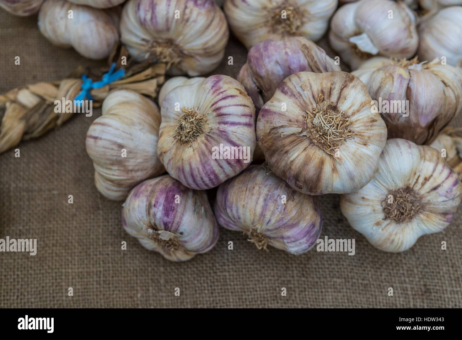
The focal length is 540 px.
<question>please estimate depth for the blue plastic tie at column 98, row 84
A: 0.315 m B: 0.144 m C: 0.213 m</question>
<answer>A: 0.315 m</answer>
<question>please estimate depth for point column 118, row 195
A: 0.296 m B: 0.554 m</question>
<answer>A: 0.296 m</answer>
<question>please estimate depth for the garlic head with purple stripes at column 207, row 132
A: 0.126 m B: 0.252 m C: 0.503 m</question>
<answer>B: 0.252 m</answer>
